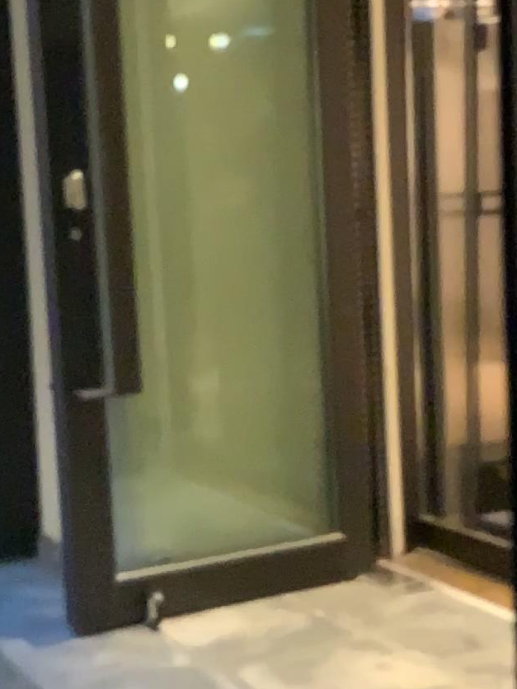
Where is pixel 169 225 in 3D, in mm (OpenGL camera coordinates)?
(-213, 287, -3189)

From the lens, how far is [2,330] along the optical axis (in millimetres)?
3532

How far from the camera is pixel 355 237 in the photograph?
131 inches

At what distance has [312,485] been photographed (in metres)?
3.46

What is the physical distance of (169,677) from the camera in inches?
107

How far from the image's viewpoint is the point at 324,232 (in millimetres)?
3363

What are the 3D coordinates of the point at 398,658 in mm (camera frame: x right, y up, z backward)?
(287, -645, -2781)

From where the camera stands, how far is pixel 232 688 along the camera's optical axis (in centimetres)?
263

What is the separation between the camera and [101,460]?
9.95 ft

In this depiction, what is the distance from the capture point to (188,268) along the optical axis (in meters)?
3.22

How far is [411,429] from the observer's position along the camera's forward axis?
311cm
